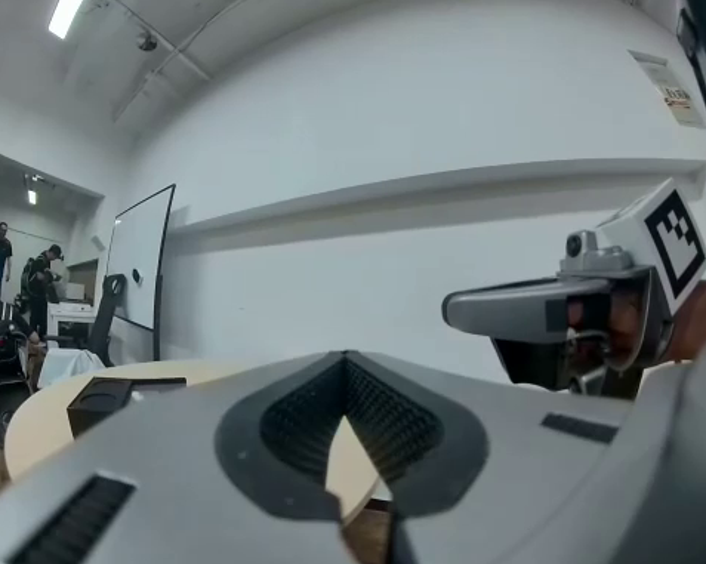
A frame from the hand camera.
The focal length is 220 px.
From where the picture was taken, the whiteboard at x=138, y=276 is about 1.070 m away.
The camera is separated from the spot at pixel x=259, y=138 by 1.018 m.
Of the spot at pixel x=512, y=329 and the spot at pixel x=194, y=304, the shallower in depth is the spot at pixel x=512, y=329.
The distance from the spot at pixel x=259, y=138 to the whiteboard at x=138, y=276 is 1.151 m.
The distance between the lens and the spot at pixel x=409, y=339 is 0.863 m.
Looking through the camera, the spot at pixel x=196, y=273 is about 1.308 m away.
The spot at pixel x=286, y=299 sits 1.062 m from the camera.
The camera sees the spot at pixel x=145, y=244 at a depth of 1.104 m.
